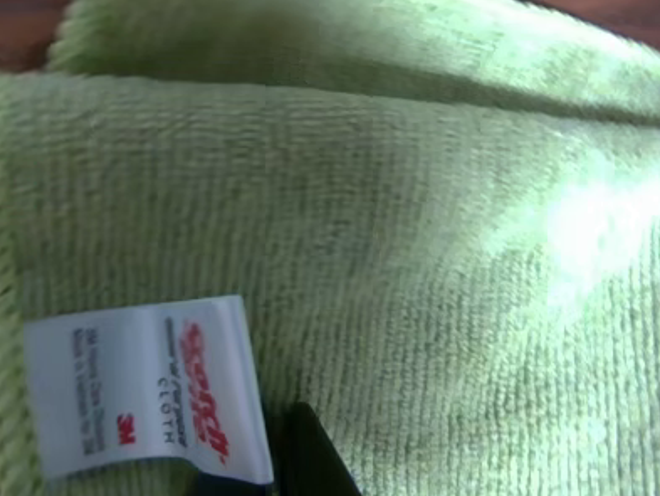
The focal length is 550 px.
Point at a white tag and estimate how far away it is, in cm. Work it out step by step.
Position in the image: (140, 370)
Edges: (35, 413), (257, 388)
Span in pixels = √((257 - 35)² + (413 - 388)²) = 223 px
Actual span ≈ 3.4 cm
Distance = focal length × actual span / span in pixels = 550 × 3.4 / 223 = 8.4 cm
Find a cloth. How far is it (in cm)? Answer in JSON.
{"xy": [326, 135], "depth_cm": 9.8}
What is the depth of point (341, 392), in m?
0.100
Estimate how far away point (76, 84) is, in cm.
8.5
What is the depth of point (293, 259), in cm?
9.8
